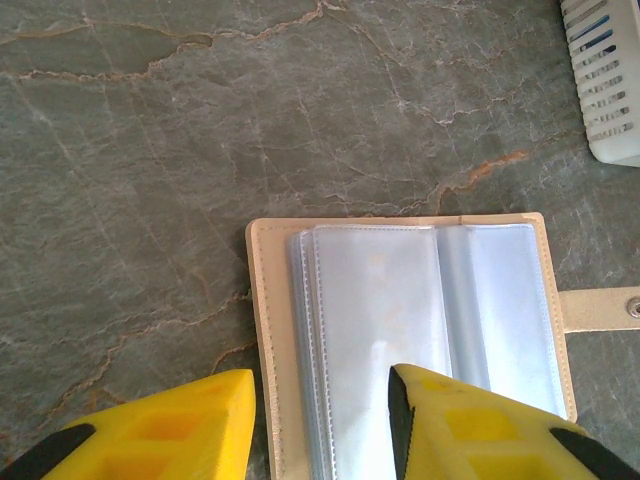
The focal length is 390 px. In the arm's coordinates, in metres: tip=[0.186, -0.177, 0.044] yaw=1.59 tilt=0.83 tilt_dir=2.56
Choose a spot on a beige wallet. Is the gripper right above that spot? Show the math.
Beige wallet: pixel (585, 309)
Spot straight below the gripper: (274, 375)
Offset right in the picture ≈ 0.172 m
Offset up in the picture ≈ 0.020 m
Picture right, in the arm's axes = (cos(yaw), sin(yaw)) = (cos(1.59), sin(1.59)) = (-0.019, 1.000)
Picture up, in the arm's axes = (-sin(yaw), cos(yaw)) = (-1.000, -0.019)
Move = offset right × picture right + offset up × picture up = 0.172 × (-0.019, 1.000) + 0.020 × (-1.000, -0.019) = (-0.023, 0.172) m
Goal = tip + move = (0.186, -0.177) + (-0.023, 0.172) = (0.163, -0.005) m
Length of the move = √((-0.023)² + 0.172²) = 0.174 m
Lined up (within 0.02 m)? 0.174 ≥ 0.02, so no
